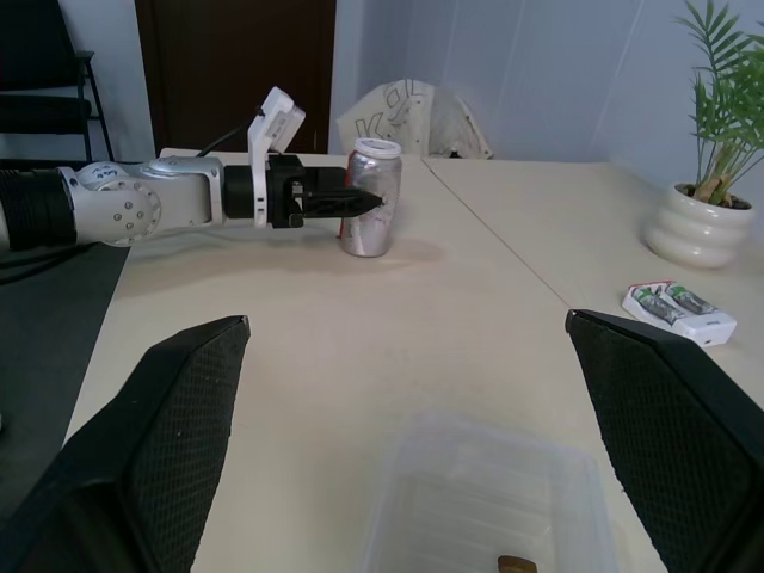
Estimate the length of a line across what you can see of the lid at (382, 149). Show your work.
True size ≈ 4.2 cm
Edges: (354, 144), (400, 153)
Apparent size = √((400 - 354)² + (153 - 144)²) = 47 px
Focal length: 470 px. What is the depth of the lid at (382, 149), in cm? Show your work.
Depth = focal length · true size / apparent size = 470 · 4.2 / 47 = 42.0 cm
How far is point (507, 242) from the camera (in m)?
0.546
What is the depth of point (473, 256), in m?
0.508
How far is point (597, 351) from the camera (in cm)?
9.2
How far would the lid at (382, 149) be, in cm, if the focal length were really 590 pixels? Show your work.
Depth = focal length · true size / apparent size = 590 · 4.2 / 47 = 52.7 cm
